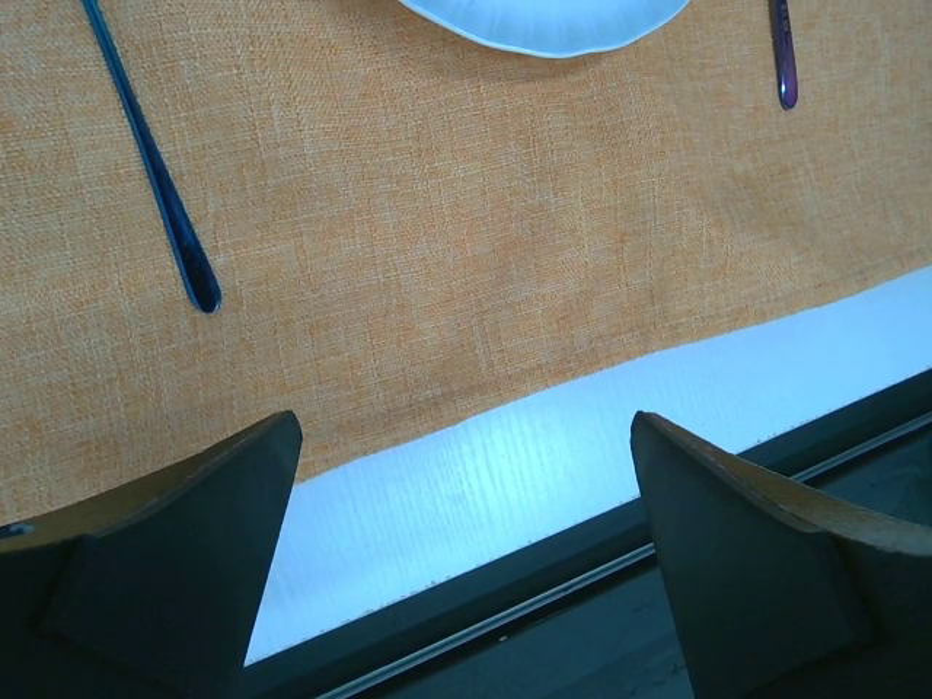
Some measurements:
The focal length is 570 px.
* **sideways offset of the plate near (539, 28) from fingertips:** Right by 2.8 centimeters
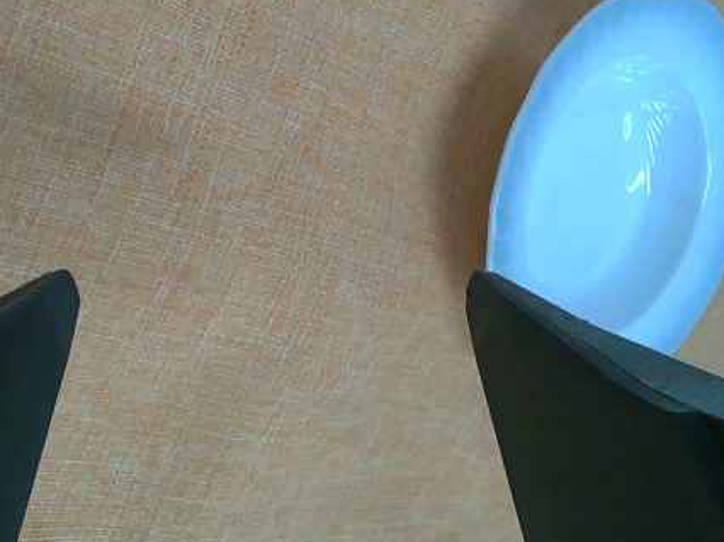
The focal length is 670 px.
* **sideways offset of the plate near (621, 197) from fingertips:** Right by 18.7 centimeters
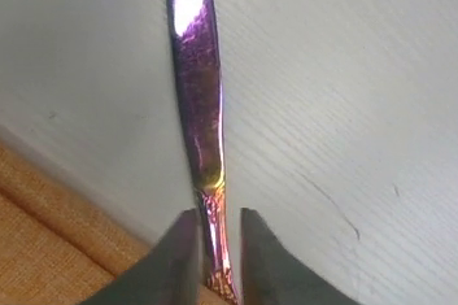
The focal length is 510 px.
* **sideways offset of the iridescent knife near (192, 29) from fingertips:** Left by 1.3 centimeters
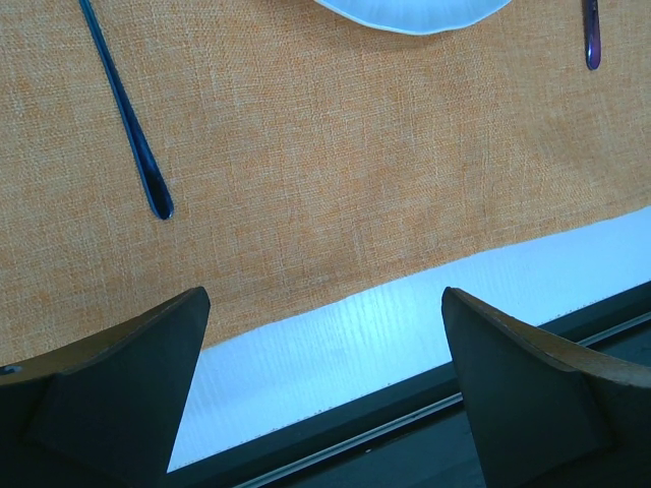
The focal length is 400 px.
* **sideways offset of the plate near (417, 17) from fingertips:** Right by 4.8 centimeters
